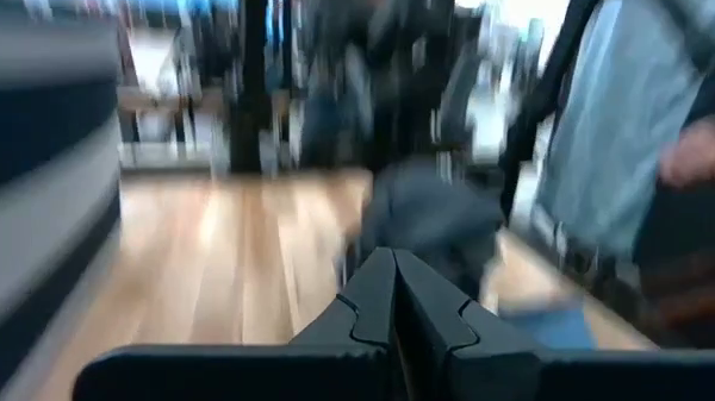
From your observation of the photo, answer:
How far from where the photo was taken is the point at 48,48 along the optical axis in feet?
0.86

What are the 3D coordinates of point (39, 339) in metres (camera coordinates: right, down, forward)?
(-0.238, 0.104, 0.284)

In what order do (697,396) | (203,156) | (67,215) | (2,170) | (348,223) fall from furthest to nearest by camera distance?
(203,156)
(348,223)
(67,215)
(2,170)
(697,396)

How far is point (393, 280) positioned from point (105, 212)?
449 mm

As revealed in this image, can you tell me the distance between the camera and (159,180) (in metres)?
0.75

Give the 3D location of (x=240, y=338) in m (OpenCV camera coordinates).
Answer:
(-0.108, 0.127, 0.352)

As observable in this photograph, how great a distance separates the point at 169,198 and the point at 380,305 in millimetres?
684

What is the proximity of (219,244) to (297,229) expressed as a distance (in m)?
0.11

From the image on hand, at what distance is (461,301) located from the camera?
7.3 cm

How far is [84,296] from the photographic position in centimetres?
37.5

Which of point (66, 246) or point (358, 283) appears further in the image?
point (66, 246)

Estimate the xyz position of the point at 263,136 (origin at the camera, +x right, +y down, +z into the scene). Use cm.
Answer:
(-17.8, -12.3, 73.9)

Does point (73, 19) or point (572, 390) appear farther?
point (73, 19)

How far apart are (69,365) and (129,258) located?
0.624 ft

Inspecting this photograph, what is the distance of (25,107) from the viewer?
242 millimetres

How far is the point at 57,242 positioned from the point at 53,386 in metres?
0.11

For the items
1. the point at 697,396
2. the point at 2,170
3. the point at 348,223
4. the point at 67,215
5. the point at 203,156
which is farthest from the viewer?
the point at 203,156

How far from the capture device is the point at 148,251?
1.632 feet

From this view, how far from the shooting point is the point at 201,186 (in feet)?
2.39

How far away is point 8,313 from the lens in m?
0.24

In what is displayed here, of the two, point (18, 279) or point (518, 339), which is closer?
point (518, 339)

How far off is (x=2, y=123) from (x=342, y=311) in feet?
0.84

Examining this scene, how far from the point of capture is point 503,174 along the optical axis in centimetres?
100.4
